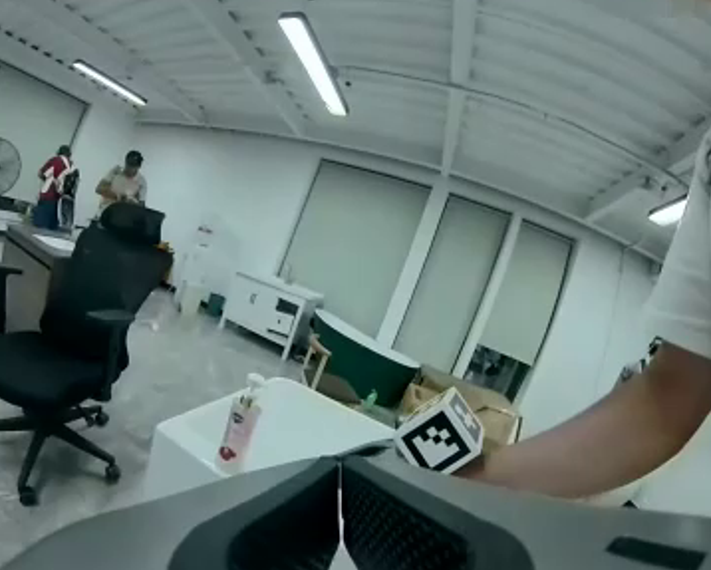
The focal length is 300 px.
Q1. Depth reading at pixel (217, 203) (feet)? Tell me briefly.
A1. In camera coordinates, pixel (217, 203) has a depth of 13.4ft.

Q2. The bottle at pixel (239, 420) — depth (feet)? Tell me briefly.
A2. The distance from the camera to the bottle at pixel (239, 420) is 1.9ft.

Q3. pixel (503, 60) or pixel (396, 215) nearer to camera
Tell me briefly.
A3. Of pixel (503, 60) and pixel (396, 215), the lower depth value goes to pixel (503, 60).

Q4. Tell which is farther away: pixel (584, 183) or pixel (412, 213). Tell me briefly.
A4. For pixel (584, 183) versus pixel (412, 213), the deeper object is pixel (412, 213).

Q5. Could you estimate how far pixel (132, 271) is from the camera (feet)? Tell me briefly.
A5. Pixel (132, 271) is at a depth of 3.7ft.

